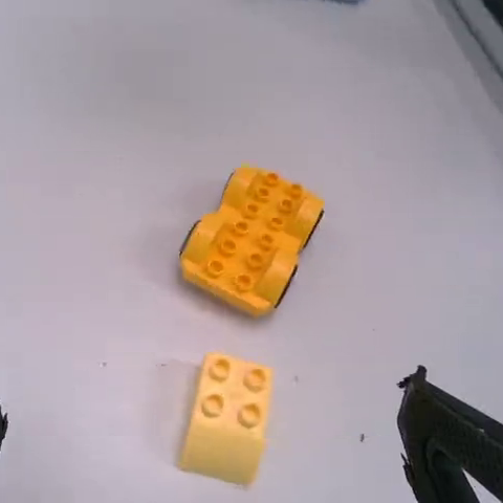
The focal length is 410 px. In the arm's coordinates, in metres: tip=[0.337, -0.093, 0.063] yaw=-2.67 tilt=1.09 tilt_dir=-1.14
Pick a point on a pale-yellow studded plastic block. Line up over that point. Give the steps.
Pale-yellow studded plastic block: pixel (224, 444)
Going straight down, the gripper lands at: (185, 471)
Offset right in the picture ≈ 0.017 m
Offset up in the picture ≈ 0.008 m
Picture right, in the arm's axes = (cos(yaw), sin(yaw)) = (cos(-2.67), sin(-2.67)) = (-0.891, -0.454)
Picture up, in the arm's axes = (-sin(yaw), cos(yaw)) = (0.454, -0.891)
Move = offset right · picture right + offset up · picture up = 0.017 · (-0.891, -0.454) + 0.008 · (0.454, -0.891) = (-0.012, -0.015) m
Goal = tip + move = (0.337, -0.093) + (-0.012, -0.015) = (0.325, -0.108) m
Length of the move = √((-0.012)² + (-0.015)²) = 0.019 m
Already lined up (within 0.02 m)? 0.019 < 0.02, so yes
